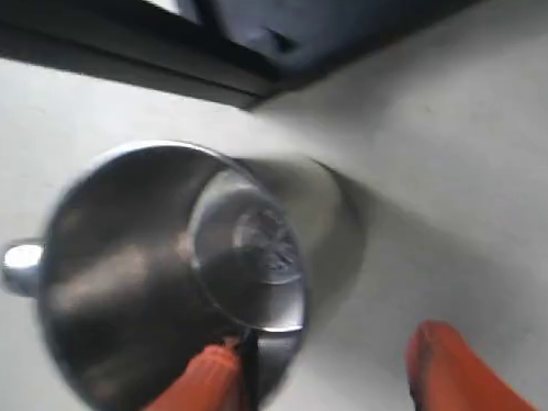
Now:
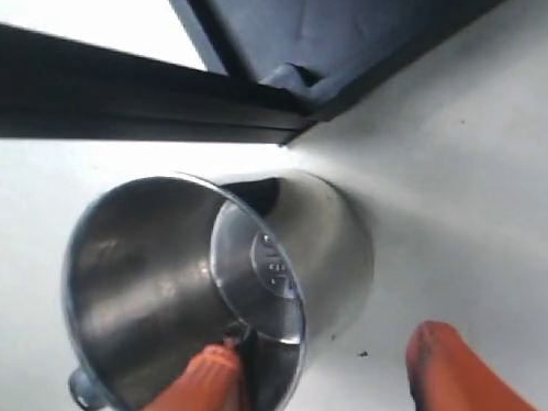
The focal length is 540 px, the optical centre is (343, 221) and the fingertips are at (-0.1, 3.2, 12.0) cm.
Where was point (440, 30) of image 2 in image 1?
[419, 16]
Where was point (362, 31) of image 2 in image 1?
[345, 10]
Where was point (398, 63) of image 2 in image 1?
[372, 44]
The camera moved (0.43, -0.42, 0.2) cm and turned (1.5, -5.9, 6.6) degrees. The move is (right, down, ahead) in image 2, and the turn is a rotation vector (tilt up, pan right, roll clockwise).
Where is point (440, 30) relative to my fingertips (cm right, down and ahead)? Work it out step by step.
In image 1: (419, 16)
Lens distortion: small
With the camera's turn undone = (419, 16) rotated by (-1.5, 5.9, -6.6) degrees = (452, 18)
Parallax in x = 452 − 440 = 12 px
Pixels from centre = 452 − 343 = 109 px
Depth = (focal length × move right − pixels from centre × move ahead) ÷ parallax = (540 × 0.43 − 109 × 0.2) ÷ 12 = (232.2 − 21.8) ÷ 12 = 210.4 ÷ 12 = 17.5 cm
Right of the camera = (x − centre x) × depth ÷ focal length = (440 − 343) × 17.5 ÷ 540 = 3.1 cm
Down from the camera = (y − centre y) × depth ÷ focal length = (30 − 221) × 17.5 ÷ 540 = -6.2 cm
Offset = (right, down, depth) − fingertips = (3.1, -6.2, 17.5) − (-0.1, 3.2, 12.0) = (3.2, -9.4, 5.5) cm
Between the fingers? no
